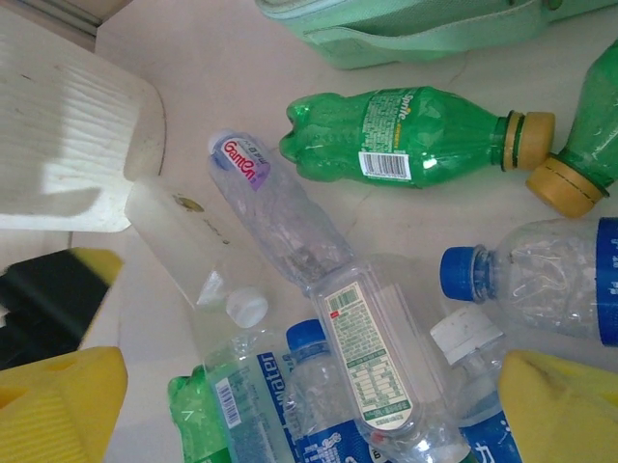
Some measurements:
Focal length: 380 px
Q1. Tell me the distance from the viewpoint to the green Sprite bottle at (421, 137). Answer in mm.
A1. The camera is 204mm from the green Sprite bottle at (421, 137).

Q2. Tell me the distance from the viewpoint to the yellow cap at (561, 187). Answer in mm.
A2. The camera is 171mm from the yellow cap at (561, 187).

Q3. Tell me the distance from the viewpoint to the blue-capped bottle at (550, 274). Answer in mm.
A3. The camera is 163mm from the blue-capped bottle at (550, 274).

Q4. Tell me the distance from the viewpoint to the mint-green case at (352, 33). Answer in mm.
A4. The camera is 233mm from the mint-green case at (352, 33).

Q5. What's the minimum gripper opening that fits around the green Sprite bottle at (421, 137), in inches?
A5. I'd say 2.2in.

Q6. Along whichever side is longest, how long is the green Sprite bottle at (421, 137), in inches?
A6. It's 6.1in long.

